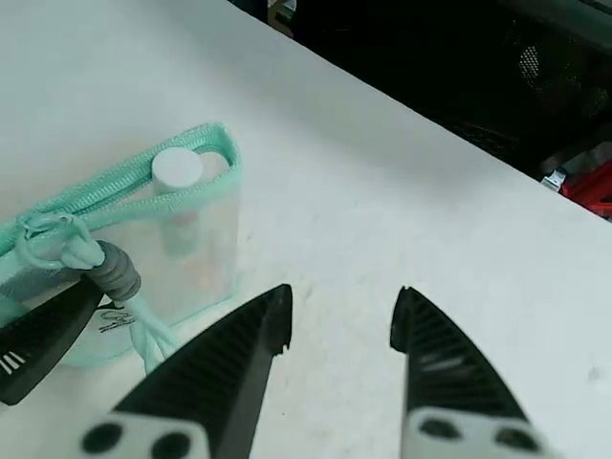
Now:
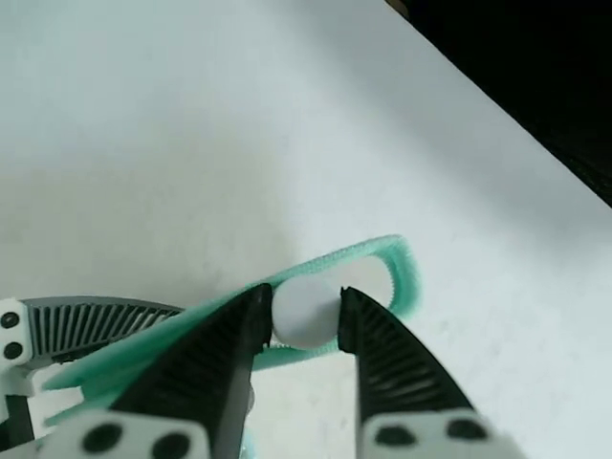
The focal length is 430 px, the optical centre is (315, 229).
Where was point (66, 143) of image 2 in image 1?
out of view
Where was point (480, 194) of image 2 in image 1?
[372, 163]
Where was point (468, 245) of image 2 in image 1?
[369, 207]
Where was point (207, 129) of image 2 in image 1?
[109, 149]
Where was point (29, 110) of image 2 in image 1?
out of view
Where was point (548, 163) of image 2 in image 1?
[425, 127]
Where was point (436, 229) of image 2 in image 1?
[339, 200]
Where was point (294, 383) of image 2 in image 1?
hidden
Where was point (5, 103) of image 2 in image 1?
out of view
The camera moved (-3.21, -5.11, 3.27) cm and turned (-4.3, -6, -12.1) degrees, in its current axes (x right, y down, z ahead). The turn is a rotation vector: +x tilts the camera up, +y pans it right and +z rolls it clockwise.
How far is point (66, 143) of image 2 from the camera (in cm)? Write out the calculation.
Match in image 1: out of view, so can't triangulate
Estimated depth ≈ 35.1 cm
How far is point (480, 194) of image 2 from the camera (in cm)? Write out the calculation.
Match in image 1: (372, 163)
Lens distortion: small
With the camera's turn undone = (372, 163) rotated by (4.3, 6, 12.1) degrees = (436, 147)
Shift in y = 147 - 194 = -47 px
Pixels from centre = 147 - 229 = -82 px
Depth = (focal length × move down - pixels from centre × move ahead) / shift = (430 × (-5.11) - (-82) × 3.27) / (-47) = (-2197.3 - (-268.14)) / (-47) = -1929.16 / (-47) = 41.0 cm
